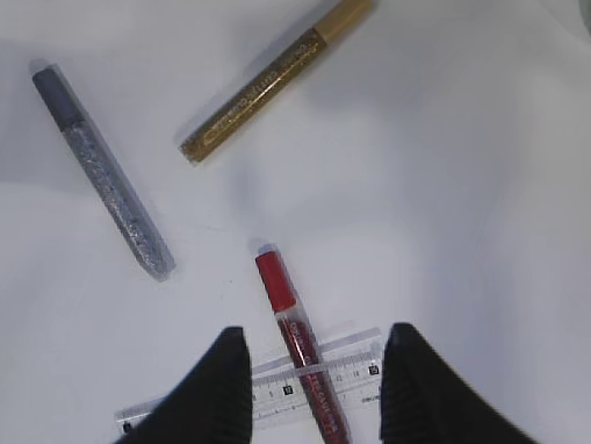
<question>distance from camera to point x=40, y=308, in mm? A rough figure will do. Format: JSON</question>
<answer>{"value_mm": 343}</answer>
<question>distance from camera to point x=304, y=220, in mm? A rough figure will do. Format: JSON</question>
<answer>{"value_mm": 325}</answer>
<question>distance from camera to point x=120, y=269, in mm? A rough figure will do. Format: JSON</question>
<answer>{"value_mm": 337}</answer>
